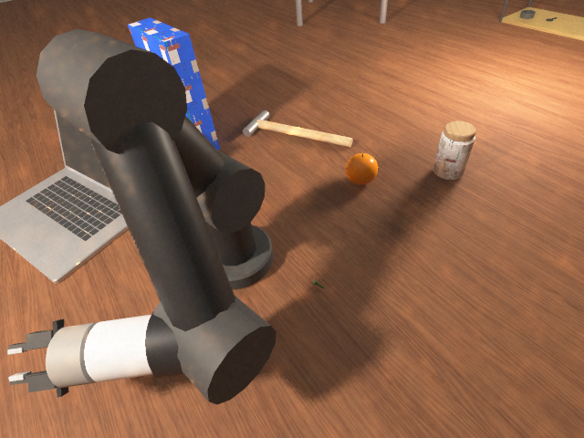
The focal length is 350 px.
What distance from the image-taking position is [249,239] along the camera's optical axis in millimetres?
636

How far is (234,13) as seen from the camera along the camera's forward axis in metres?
1.892

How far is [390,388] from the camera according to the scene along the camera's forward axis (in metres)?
0.516

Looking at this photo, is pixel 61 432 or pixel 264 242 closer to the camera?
pixel 61 432

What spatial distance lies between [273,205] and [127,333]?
1.477 feet

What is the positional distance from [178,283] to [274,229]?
1.241 feet

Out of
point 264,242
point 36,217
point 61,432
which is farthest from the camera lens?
point 36,217

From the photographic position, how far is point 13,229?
2.655 ft

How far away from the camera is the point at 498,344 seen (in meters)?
0.548

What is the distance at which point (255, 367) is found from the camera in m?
0.450

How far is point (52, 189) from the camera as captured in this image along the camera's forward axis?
90.3cm

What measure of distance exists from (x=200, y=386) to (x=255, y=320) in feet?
0.303

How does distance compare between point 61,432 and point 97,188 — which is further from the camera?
point 97,188

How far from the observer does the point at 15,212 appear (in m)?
0.852

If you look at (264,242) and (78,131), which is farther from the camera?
(78,131)

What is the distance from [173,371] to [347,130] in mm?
784

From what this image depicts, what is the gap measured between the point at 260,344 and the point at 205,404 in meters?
0.176

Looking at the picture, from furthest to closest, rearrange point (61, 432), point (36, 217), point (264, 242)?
point (36, 217), point (264, 242), point (61, 432)

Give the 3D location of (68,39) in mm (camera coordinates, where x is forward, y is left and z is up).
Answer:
(364, 230, 185)

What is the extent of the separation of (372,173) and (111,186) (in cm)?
56.3

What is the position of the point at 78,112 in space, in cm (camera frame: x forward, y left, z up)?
(33.7, 20.4, 10.1)

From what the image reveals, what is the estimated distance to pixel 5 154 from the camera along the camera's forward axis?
1.066m

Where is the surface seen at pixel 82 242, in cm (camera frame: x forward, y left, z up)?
(76.2, 45.2, -5.0)
